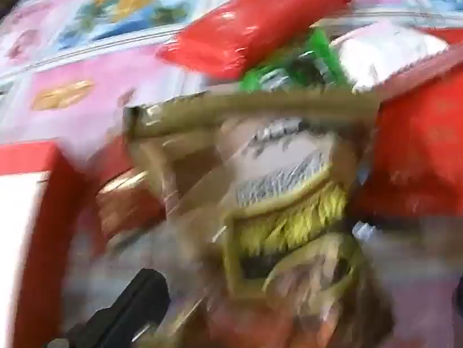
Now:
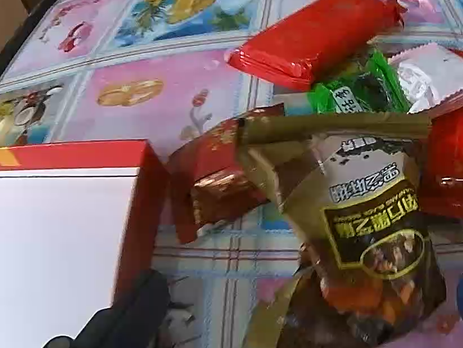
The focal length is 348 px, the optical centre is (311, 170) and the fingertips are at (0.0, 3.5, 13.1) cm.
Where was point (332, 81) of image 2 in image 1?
[265, 67]
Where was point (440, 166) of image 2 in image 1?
[393, 157]
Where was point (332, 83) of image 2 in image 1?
[265, 68]
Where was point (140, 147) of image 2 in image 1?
[51, 149]
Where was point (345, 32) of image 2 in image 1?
[284, 14]
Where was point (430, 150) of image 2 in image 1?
[379, 138]
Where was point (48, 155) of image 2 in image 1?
out of view
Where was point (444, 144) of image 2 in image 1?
[396, 130]
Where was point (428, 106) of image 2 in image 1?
[371, 85]
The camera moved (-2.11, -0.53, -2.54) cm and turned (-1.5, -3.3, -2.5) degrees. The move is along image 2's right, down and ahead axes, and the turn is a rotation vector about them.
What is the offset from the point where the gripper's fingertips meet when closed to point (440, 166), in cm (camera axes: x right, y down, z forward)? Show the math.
Same point in image 1: (393, 157)
Lens distortion: too large to triangulate
Estimated depth: about 14.8 cm
Right of the camera: about 5.8 cm
Down from the camera: about -0.2 cm
From the fingertips = (right, down, depth) - fingertips = (5.8, -0.2, 14.8) - (0.0, 3.5, 13.1) = (5.8, -3.7, 1.7) cm
Is that point where the fingertips would close? no
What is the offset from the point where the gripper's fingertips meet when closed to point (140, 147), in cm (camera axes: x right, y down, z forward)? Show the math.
Same point in image 1: (51, 149)
Lens distortion: too large to triangulate
Estimated depth: about 13.8 cm
Right of the camera: about -7.4 cm
Down from the camera: about -1.0 cm
From the fingertips = (right, down, depth) - fingertips = (-7.4, -1.0, 13.8) - (0.0, 3.5, 13.1) = (-7.4, -4.5, 0.7) cm
Is that point where the fingertips would close? no
